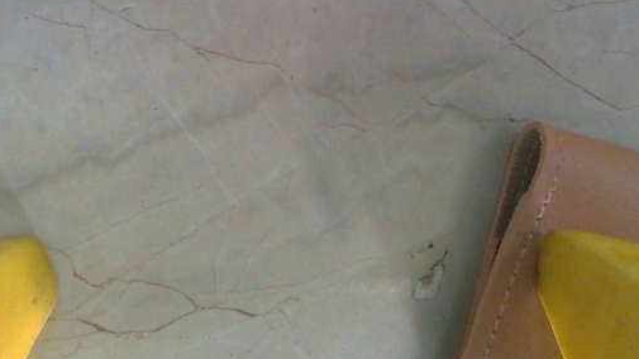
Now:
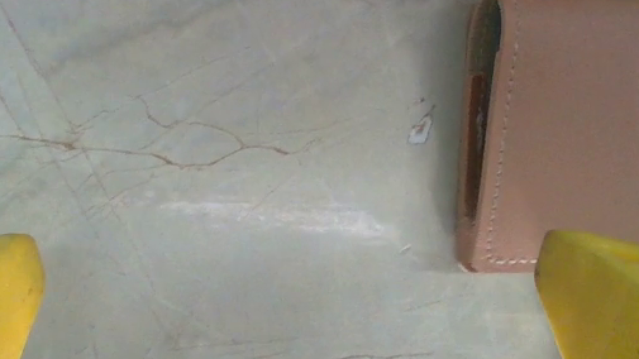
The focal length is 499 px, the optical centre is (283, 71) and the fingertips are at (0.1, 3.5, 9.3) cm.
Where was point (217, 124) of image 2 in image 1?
[162, 282]
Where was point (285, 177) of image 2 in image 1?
[251, 344]
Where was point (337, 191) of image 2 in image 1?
out of view
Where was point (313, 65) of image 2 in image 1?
[286, 206]
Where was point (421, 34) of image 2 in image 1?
[429, 164]
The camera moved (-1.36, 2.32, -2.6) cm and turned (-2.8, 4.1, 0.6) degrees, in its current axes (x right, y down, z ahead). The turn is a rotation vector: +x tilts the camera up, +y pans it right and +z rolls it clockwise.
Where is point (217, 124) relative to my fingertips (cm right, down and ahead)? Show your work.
Same point in image 1: (162, 282)
Lens distortion: small
With the camera's turn undone = (162, 282) rotated by (2.8, -4.1, -0.6) degrees = (128, 259)
Shift in y = 259 - 124 = 135 px
Pixels from centre = 259 - 71 = 188 px
Depth = (focal length · move down - pixels from centre · move ahead) / shift = (499 · 2.32 - 188 · (-2.6)) / 135 = (1157.68 - (-488.8)) / 135 = 1646.48 / 135 = 12.2 cm
Right of the camera = (x - centre x) · depth / focal length = (217 - 283) · 12.2 / 499 = -1.6 cm
Down from the camera = (y - centre y) · depth / focal length = (124 - 71) · 12.2 / 499 = 1.3 cm
From the fingertips = (right, down, depth) - fingertips = (-1.6, 1.3, 12.2) - (0.1, 3.5, 9.3) = (-1.7, -2.2, 2.9) cm
Would the fingertips close on that exact spot? no
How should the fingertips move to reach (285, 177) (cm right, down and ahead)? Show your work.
Same point in image 1: (251, 344)
Lens distortion: small
With the camera's turn undone = (251, 344) rotated by (2.8, -4.1, -0.6) degrees = (219, 315)
Shift in y = 315 - 177 = 138 px
Pixels from centre = 315 - 71 = 244 px
Depth = (focal length · move down - pixels from centre · move ahead) / shift = (499 · 2.32 - 244 · (-2.6)) / 138 = (1157.68 - (-634.4)) / 138 = 1792.08 / 138 = 13.0 cm
Right of the camera = (x - centre x) · depth / focal length = (285 - 283) · 13.0 / 499 = 0.1 cm
Down from the camera = (y - centre y) · depth / focal length = (177 - 71) · 13.0 / 499 = 2.8 cm
From the fingertips = (right, down, depth) - fingertips = (0.1, 2.8, 13.0) - (0.1, 3.5, 9.3) = (0.0, -0.7, 3.7) cm
Would the fingertips close on that exact spot? no
